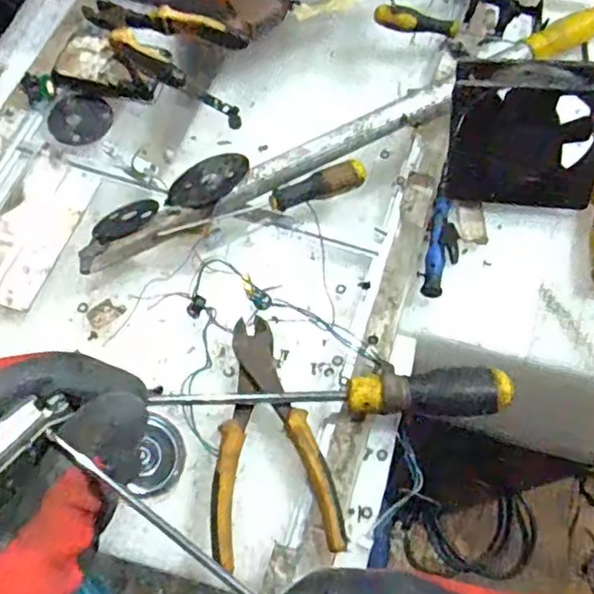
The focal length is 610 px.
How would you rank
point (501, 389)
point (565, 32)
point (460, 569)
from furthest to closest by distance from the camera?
point (460, 569), point (565, 32), point (501, 389)

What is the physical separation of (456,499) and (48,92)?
1.950 feet

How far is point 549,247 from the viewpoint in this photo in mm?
505

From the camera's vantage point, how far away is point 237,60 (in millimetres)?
598

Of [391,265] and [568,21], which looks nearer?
[391,265]

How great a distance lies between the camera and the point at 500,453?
27.27 inches

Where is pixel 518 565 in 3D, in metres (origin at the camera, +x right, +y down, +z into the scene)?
(0.243, 0.294, 0.682)

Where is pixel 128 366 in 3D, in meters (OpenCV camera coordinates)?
(-0.126, 0.051, 0.470)

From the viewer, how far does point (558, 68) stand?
0.446 metres

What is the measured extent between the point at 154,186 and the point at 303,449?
0.857 feet

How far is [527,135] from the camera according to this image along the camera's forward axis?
0.491 m

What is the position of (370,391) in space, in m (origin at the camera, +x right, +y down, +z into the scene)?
(0.052, 0.066, 0.435)

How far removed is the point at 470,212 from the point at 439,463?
31.6 cm

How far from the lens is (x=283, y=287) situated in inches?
19.51

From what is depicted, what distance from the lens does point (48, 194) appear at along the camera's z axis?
52.2 cm

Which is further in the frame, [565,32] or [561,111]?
[565,32]

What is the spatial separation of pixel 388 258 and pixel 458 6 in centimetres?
30.1

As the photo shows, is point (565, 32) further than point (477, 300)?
Yes

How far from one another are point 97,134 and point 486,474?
0.542 m

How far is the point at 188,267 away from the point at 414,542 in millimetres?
417

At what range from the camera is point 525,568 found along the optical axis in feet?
2.234

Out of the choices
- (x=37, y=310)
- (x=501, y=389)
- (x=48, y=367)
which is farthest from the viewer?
(x=37, y=310)

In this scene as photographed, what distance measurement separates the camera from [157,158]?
0.543 m
